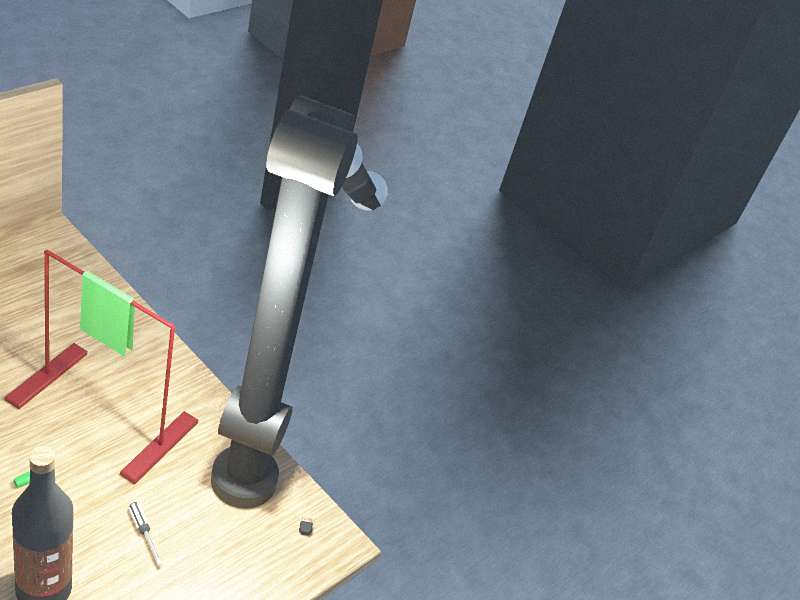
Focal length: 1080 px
> Estimate the camera's range to the spot at pixel x=135, y=463.
Maybe 1.69 m.
> Estimate the camera's range to the spot at pixel x=759, y=267.
Maybe 3.59 m.
> Estimate the camera's range to the bottle at x=43, y=533.
Maybe 1.37 m.
> Estimate the camera's range to the screwdriver at x=143, y=526.
Maybe 1.61 m.
> Estimate the camera's range to the spot at pixel x=778, y=97.
Maybe 3.20 m.
